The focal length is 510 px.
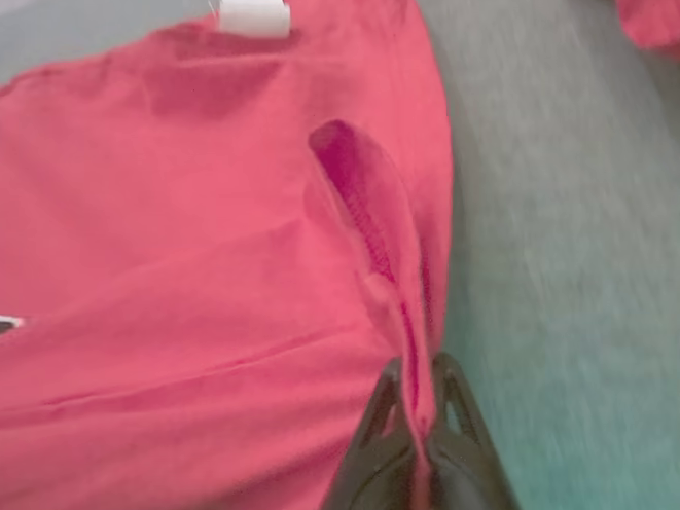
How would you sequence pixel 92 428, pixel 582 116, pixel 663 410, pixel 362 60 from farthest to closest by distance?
1. pixel 362 60
2. pixel 582 116
3. pixel 92 428
4. pixel 663 410

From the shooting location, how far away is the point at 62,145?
224mm

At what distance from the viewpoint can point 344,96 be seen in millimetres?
192

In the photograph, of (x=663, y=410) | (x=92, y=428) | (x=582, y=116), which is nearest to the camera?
(x=663, y=410)

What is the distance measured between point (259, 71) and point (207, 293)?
0.322 feet

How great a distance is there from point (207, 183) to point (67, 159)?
6.7 centimetres

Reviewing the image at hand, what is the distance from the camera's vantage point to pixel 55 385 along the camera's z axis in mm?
149

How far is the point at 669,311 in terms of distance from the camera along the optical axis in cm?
12.2

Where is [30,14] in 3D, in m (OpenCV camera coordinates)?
(-0.179, -0.139, 0.339)

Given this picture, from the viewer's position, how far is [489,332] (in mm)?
134

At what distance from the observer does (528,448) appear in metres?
0.116

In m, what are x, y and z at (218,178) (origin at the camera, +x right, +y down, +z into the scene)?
(-0.041, -0.026, 0.190)

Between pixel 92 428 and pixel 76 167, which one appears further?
pixel 76 167

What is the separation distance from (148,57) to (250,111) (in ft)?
0.200

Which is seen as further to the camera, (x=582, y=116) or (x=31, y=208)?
(x=31, y=208)

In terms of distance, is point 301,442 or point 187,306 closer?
point 301,442

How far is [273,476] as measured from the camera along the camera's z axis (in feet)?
0.393

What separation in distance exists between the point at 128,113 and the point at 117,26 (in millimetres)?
89

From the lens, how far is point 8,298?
0.186 m

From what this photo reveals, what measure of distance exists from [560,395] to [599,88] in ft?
0.350

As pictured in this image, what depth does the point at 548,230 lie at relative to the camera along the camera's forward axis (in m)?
0.144

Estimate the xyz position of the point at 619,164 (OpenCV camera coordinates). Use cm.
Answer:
(8.5, -2.8, 14.9)

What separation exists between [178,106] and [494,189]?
0.424 feet
